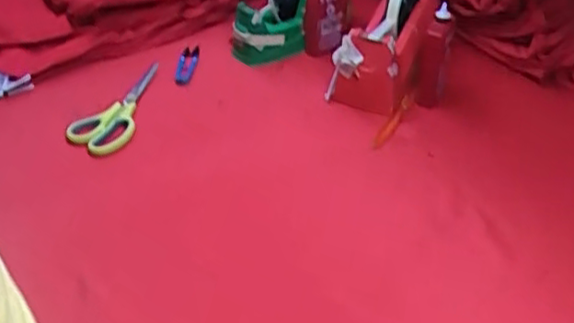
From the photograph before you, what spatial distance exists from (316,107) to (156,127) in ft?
0.653

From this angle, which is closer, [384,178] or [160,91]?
[384,178]

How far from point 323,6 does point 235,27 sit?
0.395ft

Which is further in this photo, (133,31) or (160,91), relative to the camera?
(133,31)

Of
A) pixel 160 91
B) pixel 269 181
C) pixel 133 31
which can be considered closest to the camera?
pixel 269 181

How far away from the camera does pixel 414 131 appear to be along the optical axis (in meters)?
0.787

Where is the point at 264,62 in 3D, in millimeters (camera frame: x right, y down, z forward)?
(-30, -130, 870)

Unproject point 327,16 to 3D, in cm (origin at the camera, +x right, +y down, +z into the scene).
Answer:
(5.3, -18.9, 86.1)

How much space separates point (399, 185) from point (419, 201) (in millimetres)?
32

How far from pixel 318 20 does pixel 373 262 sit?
344 millimetres

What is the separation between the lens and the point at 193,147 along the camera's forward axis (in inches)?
30.65

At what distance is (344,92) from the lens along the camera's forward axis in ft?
2.692

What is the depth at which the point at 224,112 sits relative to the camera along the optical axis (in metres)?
0.815

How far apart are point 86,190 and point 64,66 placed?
17.7 cm

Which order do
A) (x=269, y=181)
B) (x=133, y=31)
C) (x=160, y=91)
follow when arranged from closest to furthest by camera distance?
(x=269, y=181) → (x=160, y=91) → (x=133, y=31)

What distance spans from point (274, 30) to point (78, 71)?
0.847ft

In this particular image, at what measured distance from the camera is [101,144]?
734mm

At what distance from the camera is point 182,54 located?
0.898 meters

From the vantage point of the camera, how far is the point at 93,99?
81.0cm

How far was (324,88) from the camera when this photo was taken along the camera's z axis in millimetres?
811

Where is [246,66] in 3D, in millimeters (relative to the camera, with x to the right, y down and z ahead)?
(-53, -126, 881)

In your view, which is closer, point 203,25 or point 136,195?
point 136,195

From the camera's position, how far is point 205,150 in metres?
0.774
